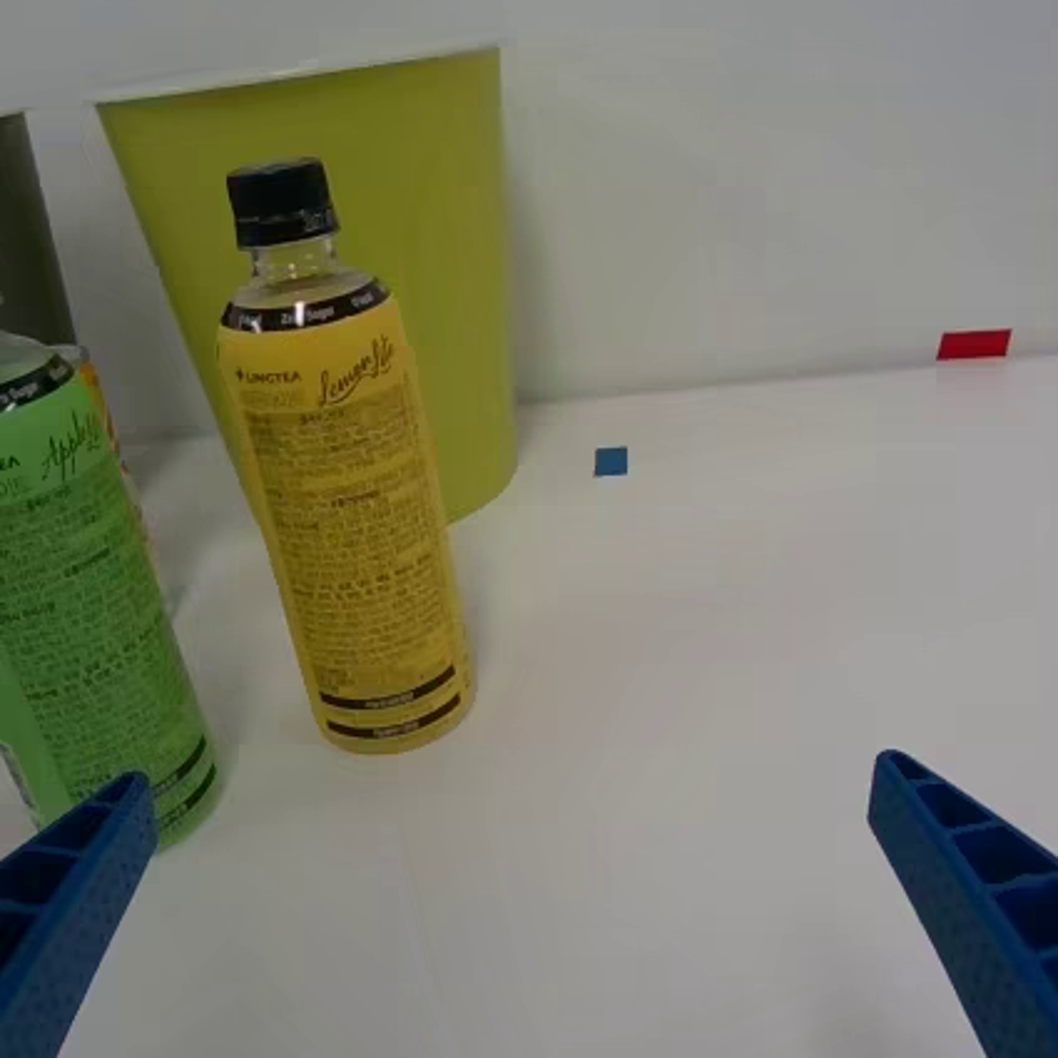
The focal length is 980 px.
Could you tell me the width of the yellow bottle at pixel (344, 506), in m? I'd put it at 0.060 metres.
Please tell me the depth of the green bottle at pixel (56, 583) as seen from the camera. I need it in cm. 28.1 centimetres from the camera.
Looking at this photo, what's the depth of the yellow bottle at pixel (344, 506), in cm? That's 31.4 centimetres.
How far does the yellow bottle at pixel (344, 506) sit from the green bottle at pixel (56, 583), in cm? approx 8.8 centimetres
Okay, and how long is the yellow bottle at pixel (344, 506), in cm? Maybe 20.7 centimetres.
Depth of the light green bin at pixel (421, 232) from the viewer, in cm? Its depth is about 44.7 centimetres.
